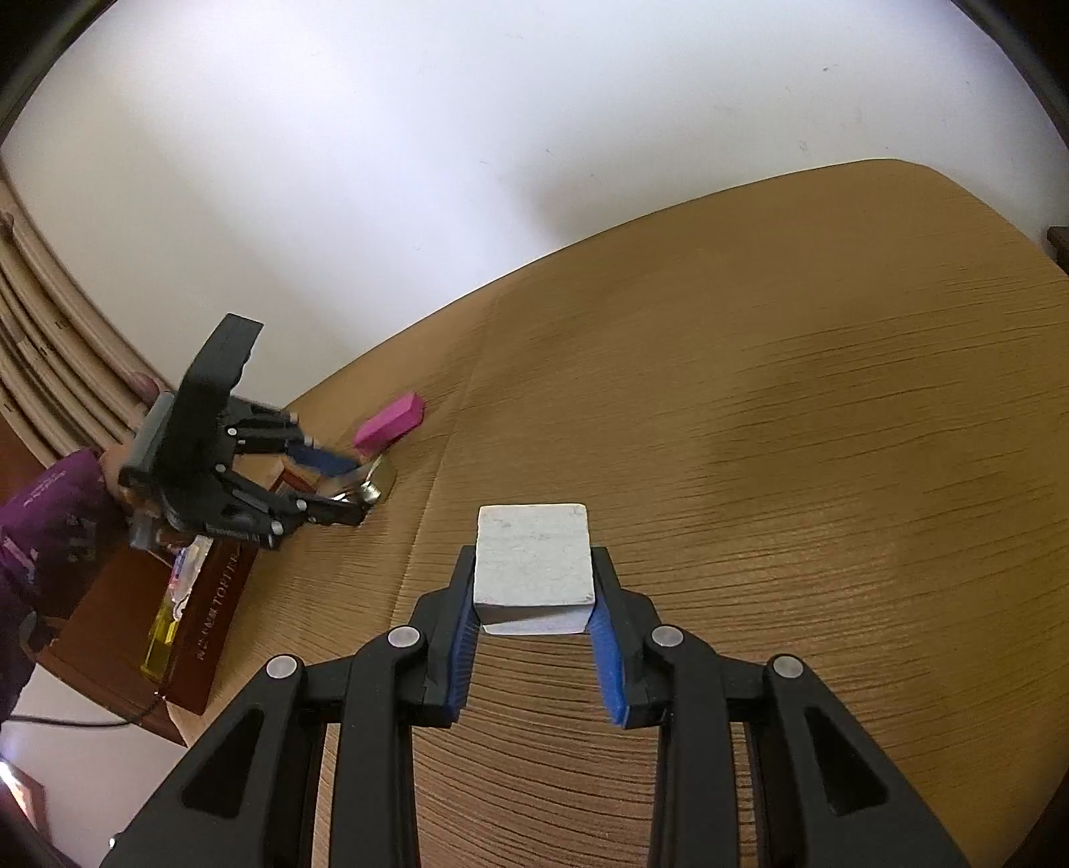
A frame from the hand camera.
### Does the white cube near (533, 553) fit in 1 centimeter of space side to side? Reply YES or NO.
NO

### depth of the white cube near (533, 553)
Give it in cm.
10.5 centimeters

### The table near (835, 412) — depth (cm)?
14.0 centimeters

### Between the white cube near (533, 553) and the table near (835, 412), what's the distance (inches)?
5.6 inches

